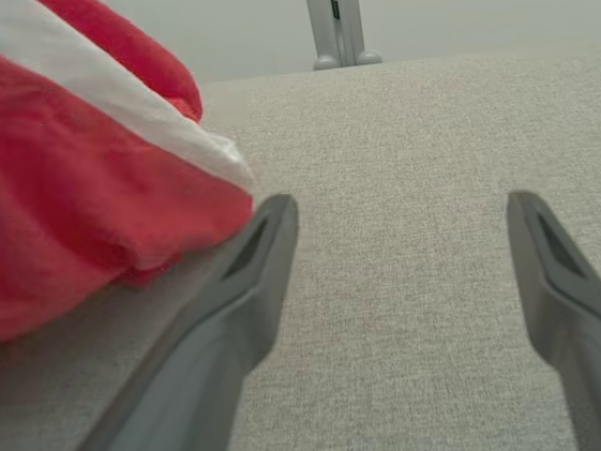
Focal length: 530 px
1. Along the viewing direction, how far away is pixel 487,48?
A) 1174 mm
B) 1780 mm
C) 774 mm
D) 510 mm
C)
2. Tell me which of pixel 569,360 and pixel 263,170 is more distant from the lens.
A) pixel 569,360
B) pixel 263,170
B)
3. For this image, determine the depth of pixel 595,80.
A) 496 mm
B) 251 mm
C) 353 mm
C)
